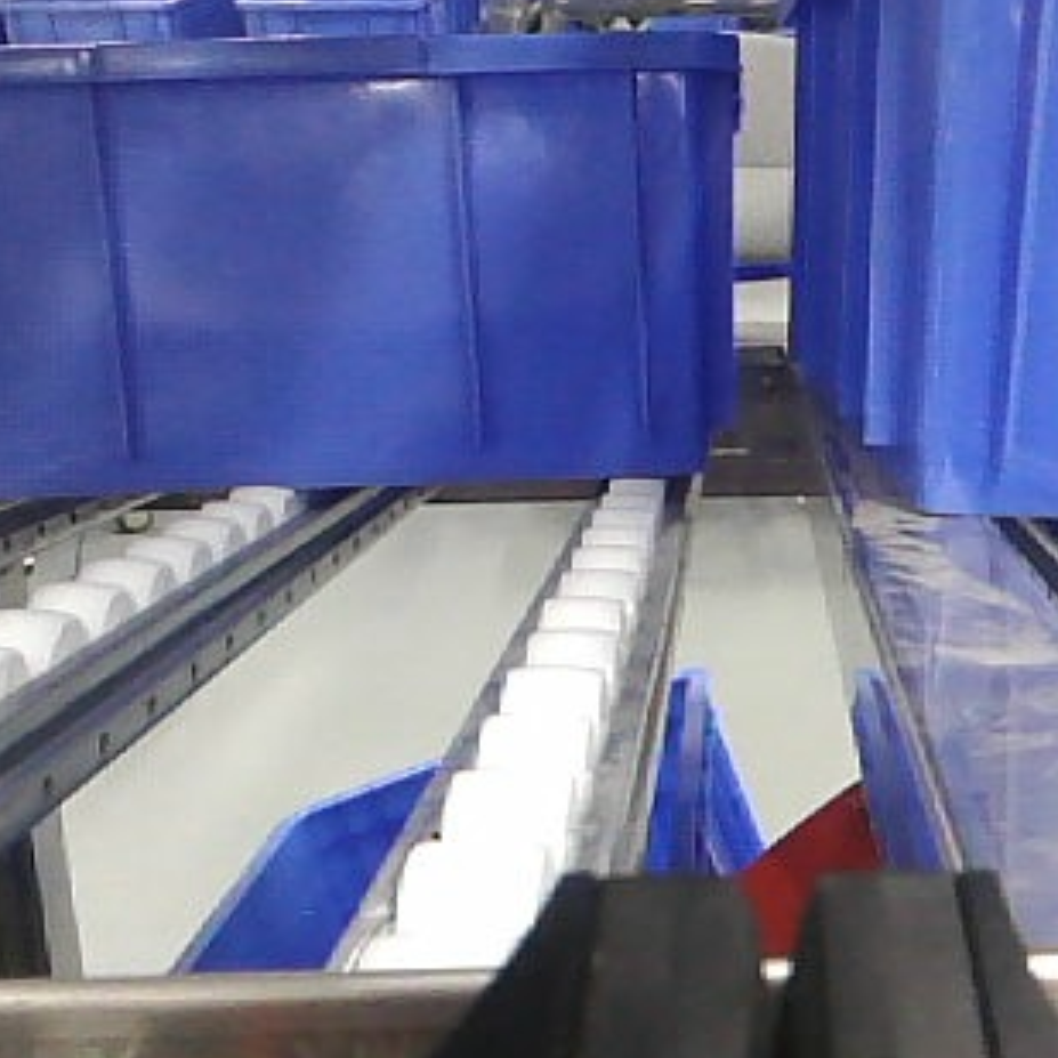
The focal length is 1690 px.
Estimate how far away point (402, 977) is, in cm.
17.1
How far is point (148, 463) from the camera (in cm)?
65.3
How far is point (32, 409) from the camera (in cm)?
64.7
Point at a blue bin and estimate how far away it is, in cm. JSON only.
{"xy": [320, 261], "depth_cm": 63.3}
